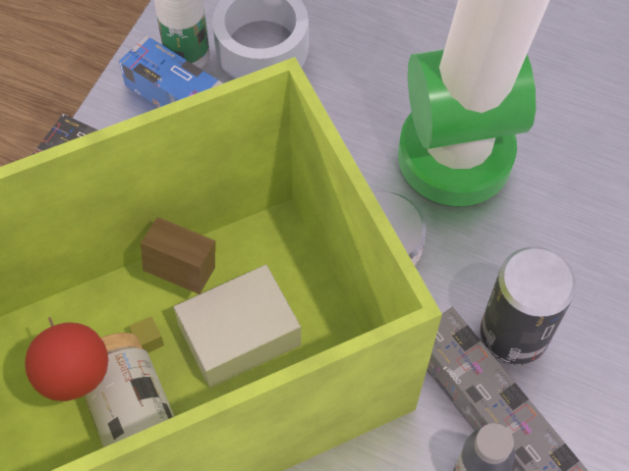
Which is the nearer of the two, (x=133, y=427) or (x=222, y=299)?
(x=133, y=427)

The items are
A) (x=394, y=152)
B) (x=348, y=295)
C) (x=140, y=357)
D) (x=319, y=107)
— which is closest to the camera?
(x=319, y=107)

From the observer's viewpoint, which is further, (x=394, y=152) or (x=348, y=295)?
(x=394, y=152)

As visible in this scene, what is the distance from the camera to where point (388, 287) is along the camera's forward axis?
0.869 metres

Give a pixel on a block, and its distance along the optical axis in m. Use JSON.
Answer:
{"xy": [147, 335], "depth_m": 0.997}

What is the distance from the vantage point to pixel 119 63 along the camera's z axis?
1123 mm

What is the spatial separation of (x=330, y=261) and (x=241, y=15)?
0.318 meters

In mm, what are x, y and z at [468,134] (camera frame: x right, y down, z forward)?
(142, -93, 994)

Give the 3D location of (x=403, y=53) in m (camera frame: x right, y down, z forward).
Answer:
(0.097, -0.200, 1.181)

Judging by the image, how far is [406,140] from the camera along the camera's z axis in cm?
108.7

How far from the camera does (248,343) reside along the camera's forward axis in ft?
3.176

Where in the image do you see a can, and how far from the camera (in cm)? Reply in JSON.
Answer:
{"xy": [527, 304], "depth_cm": 90.8}

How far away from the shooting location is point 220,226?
1073 millimetres

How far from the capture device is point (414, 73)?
1.012 meters

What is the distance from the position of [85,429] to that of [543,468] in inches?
16.07

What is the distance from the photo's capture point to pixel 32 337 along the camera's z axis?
1020 mm

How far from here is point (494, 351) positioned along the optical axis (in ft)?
3.290

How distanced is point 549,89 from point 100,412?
584mm

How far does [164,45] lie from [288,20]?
0.140m
